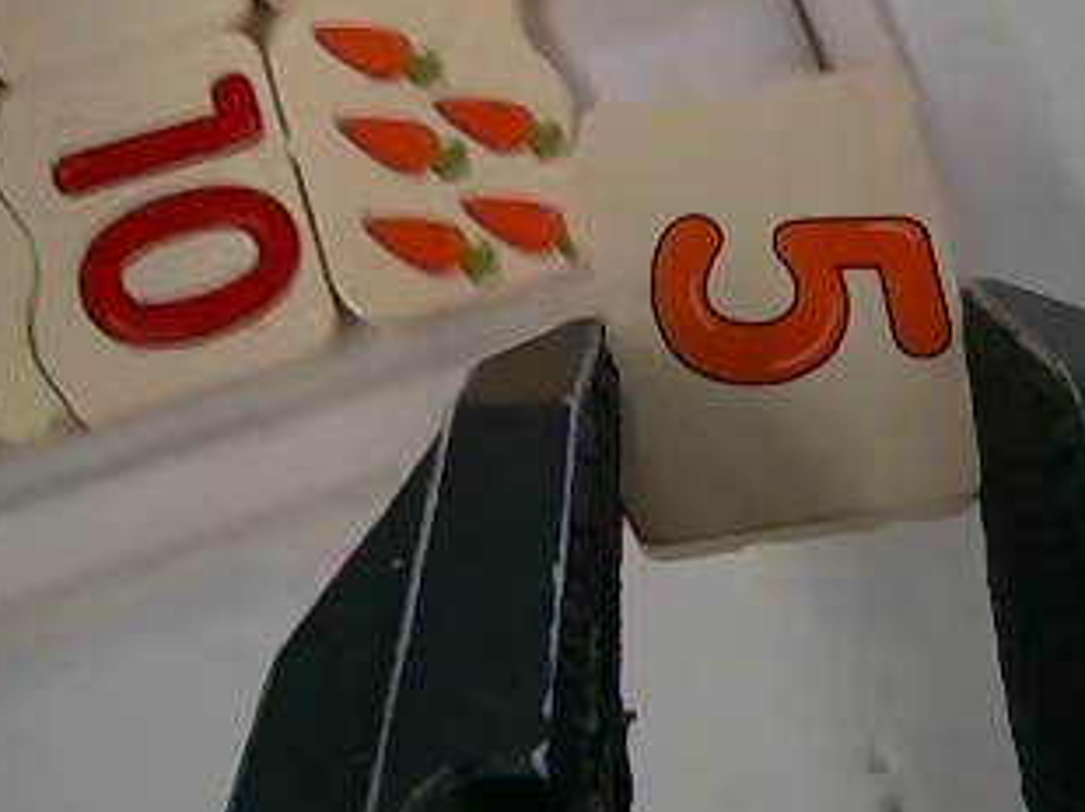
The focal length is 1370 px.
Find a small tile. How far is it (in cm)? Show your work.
Pixel: (428, 120)
Edge pixels: (306, 180), (568, 102)
Size in pixels = √((568 - 306)² + (180 - 102)²) = 273 px
Actual size ≈ 2.8 cm
Depth = focal length × actual size / size in pixels = 1370 × 2.8 / 273 = 14.1 cm
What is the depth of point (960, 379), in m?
0.098
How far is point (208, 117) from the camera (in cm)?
14.1
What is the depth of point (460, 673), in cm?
6.4
